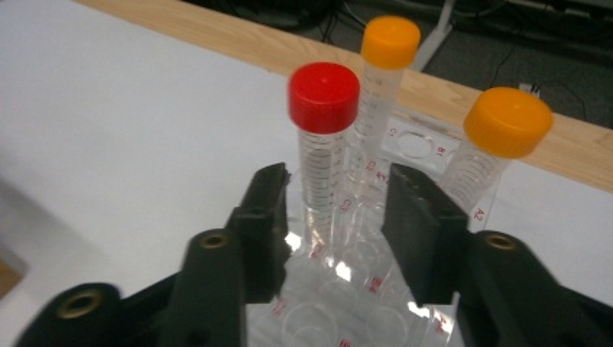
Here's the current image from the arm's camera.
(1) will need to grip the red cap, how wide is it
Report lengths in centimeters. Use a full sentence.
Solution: The true width of the red cap is 1.9 cm.
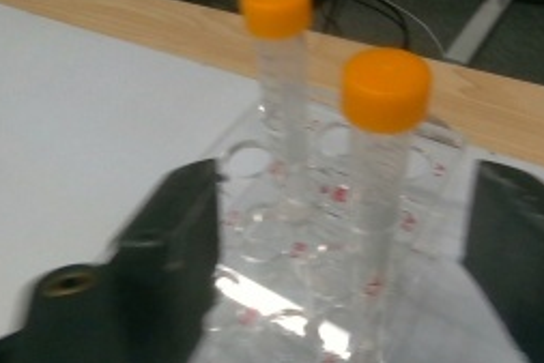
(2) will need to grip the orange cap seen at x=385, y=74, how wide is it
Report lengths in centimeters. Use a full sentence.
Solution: The true width of the orange cap seen at x=385, y=74 is 1.9 cm.
